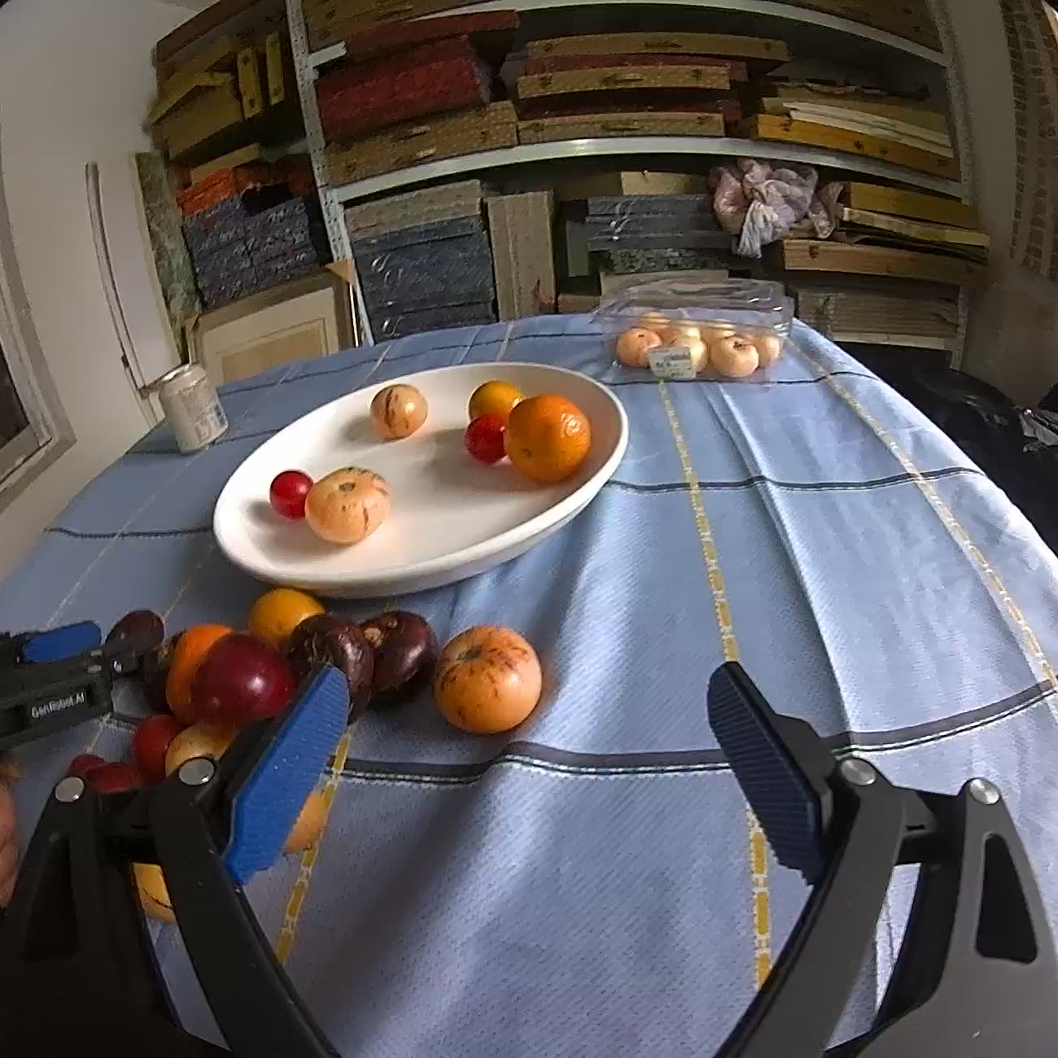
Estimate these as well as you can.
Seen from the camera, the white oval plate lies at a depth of 195 mm.
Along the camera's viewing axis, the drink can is 433 mm out.
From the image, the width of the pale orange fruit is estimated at 37 mm.
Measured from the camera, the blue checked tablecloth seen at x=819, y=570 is 209 mm away.
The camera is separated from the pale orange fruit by 160 mm.
